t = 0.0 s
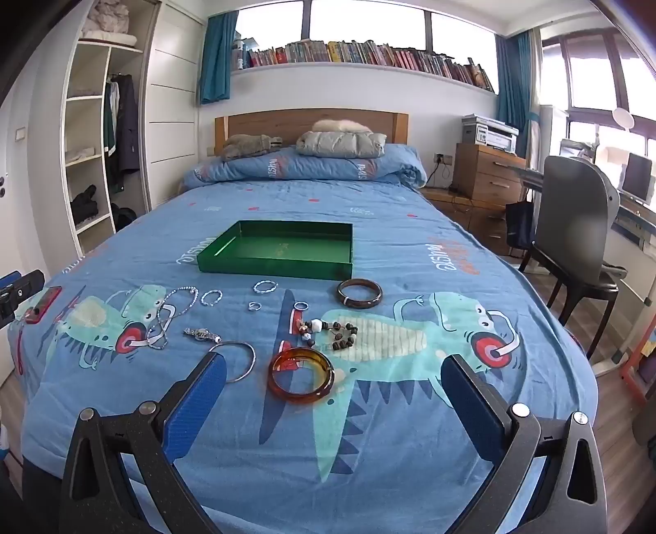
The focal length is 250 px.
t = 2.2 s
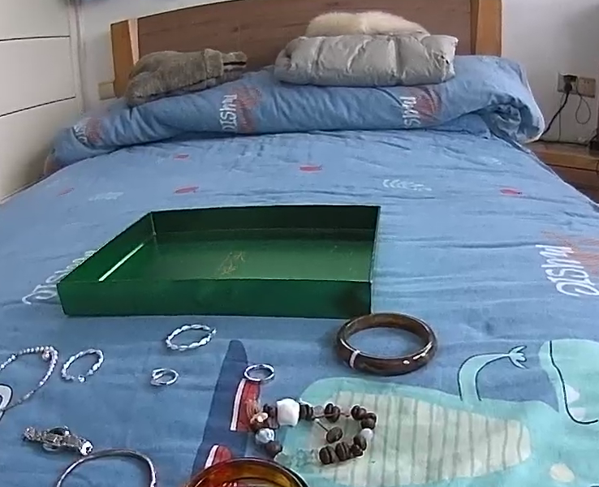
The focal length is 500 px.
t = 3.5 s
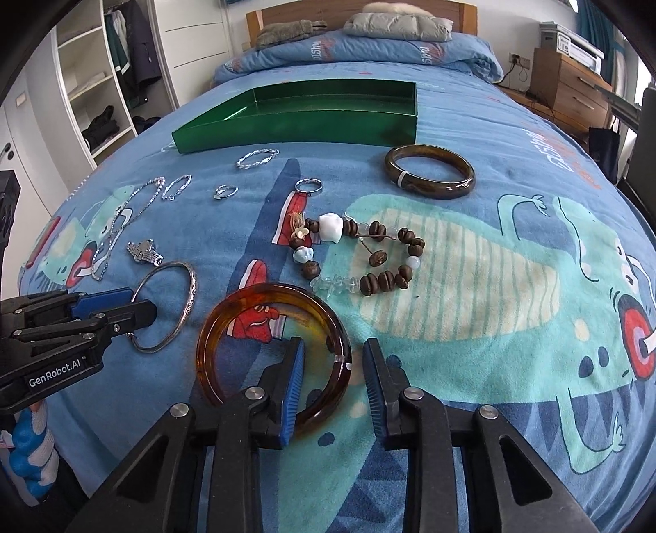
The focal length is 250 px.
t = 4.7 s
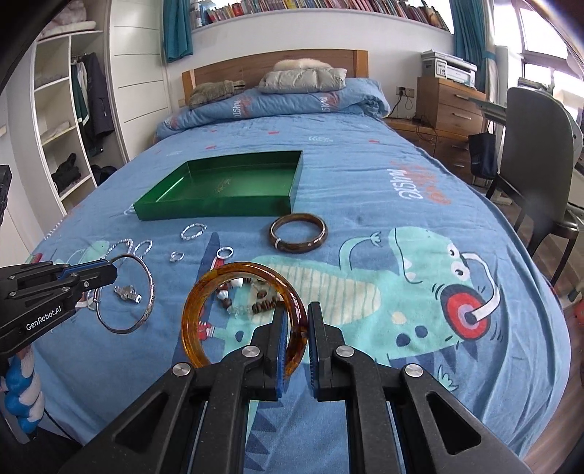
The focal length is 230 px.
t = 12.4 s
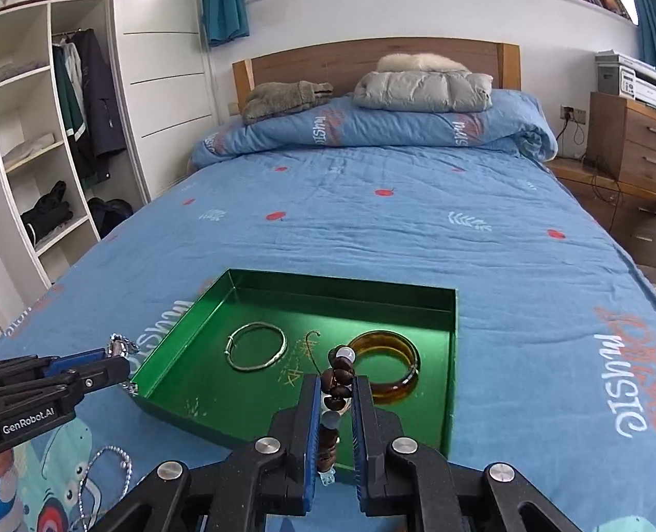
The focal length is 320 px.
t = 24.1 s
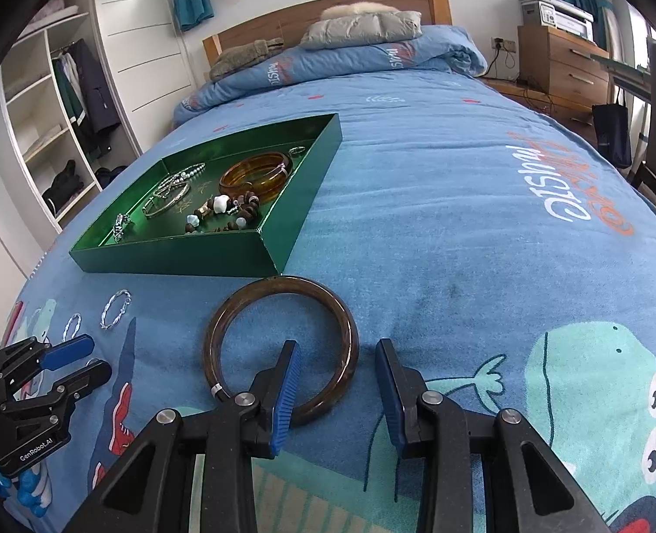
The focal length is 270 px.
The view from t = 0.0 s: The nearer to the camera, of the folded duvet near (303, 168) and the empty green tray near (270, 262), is the empty green tray.
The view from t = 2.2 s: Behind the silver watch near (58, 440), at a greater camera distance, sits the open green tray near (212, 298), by 12.6 centimeters.
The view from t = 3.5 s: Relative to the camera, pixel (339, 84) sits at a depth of 32.9 centimeters.
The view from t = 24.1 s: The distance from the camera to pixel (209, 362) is 11.2 centimeters.
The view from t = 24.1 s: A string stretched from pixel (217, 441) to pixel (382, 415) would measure 6.2 centimeters.
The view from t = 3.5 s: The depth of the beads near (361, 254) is 14.1 centimeters.
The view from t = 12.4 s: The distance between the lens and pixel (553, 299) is 34.1 centimeters.
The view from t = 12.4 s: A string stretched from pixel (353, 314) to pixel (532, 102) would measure 142.0 centimeters.
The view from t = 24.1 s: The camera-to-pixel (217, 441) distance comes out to 5.4 centimeters.
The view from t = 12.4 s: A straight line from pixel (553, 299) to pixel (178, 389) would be 46.8 centimeters long.
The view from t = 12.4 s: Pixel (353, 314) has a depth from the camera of 35.9 centimeters.
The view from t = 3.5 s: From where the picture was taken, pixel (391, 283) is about 12.7 centimeters away.
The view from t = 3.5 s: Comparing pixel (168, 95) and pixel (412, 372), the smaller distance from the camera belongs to pixel (412, 372).
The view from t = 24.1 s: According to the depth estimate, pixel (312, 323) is 12.5 centimeters from the camera.
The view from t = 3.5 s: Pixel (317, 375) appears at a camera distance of 10.8 centimeters.
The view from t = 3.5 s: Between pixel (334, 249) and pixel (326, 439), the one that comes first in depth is pixel (326, 439).
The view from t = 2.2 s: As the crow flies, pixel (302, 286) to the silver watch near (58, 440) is 22.1 centimeters.
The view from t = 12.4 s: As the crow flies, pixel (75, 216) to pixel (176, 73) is 95.5 centimeters.
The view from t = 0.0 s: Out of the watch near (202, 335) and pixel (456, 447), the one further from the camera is the watch near (202, 335).
